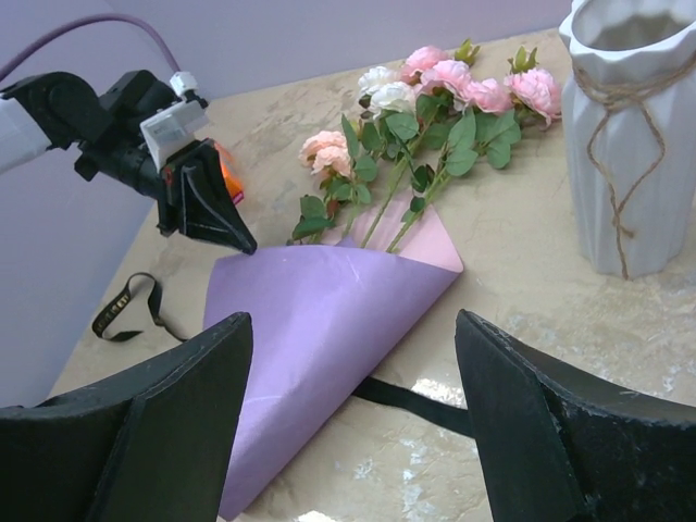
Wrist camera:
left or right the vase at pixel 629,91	Right.
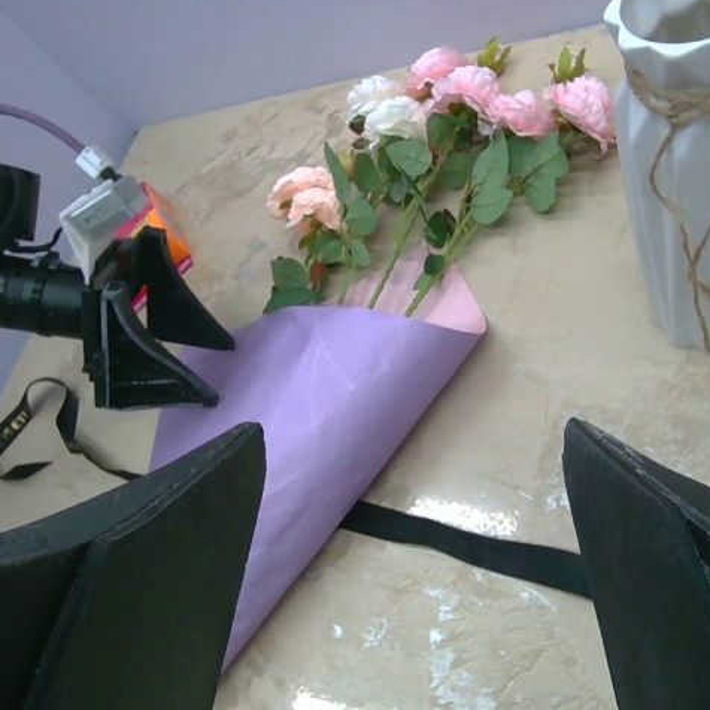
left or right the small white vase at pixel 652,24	Right.
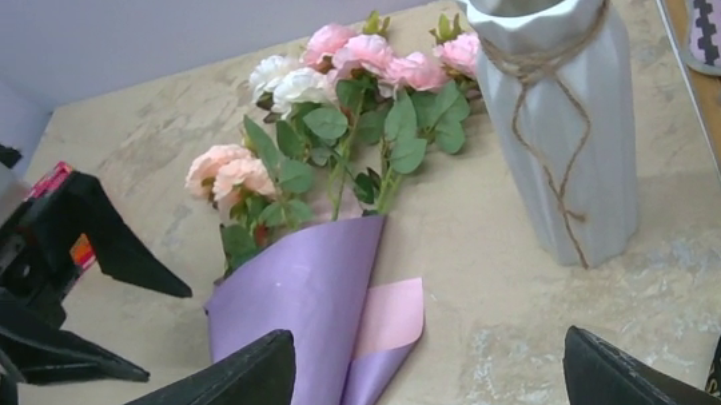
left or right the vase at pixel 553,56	Right.
